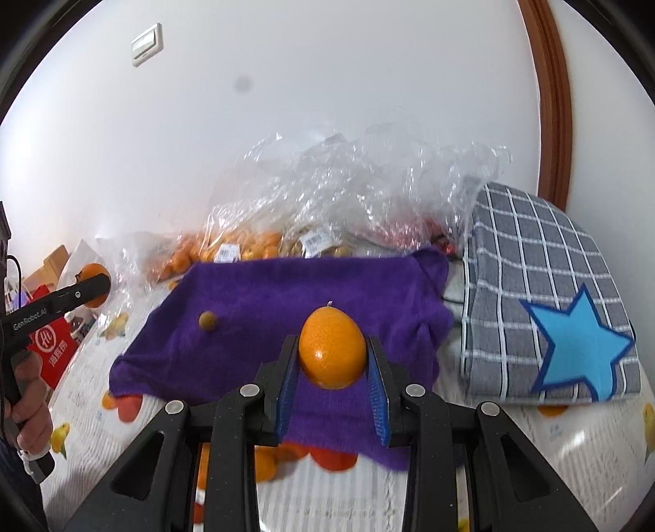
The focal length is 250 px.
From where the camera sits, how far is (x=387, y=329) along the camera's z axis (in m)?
0.247

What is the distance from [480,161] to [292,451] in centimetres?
39.4

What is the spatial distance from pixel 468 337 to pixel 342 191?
0.267 meters

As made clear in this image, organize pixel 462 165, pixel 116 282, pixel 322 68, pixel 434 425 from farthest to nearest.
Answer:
1. pixel 116 282
2. pixel 322 68
3. pixel 462 165
4. pixel 434 425

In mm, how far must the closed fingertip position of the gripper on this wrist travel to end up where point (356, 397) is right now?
92

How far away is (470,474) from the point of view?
0.160 feet

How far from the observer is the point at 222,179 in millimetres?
390

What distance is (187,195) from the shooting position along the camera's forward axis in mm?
459

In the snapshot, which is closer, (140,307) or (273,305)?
(273,305)

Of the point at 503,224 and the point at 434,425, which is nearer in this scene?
the point at 434,425

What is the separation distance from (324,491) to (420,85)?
544 mm

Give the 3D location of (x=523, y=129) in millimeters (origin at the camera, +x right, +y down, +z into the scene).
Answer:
(383, -297, 327)

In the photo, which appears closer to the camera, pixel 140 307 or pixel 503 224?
pixel 503 224

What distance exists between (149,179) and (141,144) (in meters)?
0.090

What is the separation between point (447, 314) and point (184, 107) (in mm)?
558

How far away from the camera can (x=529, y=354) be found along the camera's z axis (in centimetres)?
16.9

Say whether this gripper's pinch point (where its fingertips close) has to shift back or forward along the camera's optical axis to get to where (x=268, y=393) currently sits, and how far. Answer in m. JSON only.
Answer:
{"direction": "back", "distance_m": 0.054}

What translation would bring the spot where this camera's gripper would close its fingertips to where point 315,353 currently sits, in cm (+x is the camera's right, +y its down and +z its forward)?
(-0.8, -0.5, -2.7)

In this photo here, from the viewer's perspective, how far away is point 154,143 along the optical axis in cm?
38.6

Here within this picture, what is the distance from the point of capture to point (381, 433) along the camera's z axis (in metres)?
0.070

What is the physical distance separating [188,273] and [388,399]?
0.365 meters

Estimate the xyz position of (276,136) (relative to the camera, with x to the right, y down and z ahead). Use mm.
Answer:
(-77, -197, 305)

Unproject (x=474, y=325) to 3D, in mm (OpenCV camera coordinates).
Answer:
(136, 44, 211)

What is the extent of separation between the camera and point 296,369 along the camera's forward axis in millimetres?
100

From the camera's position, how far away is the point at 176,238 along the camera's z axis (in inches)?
16.73

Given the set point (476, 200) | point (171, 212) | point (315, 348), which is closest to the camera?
point (315, 348)

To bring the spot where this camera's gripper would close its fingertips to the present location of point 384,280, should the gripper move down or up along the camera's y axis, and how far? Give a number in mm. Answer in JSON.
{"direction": "up", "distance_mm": 35}
